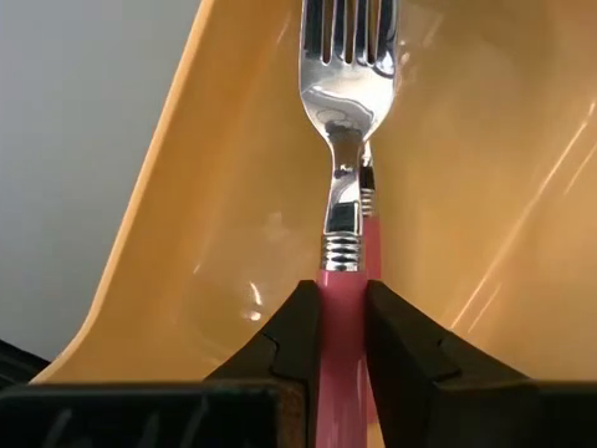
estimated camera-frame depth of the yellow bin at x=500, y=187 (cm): 15.2
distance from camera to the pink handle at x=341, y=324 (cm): 9.2
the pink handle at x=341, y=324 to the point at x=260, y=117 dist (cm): 8.8
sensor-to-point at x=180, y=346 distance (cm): 17.2
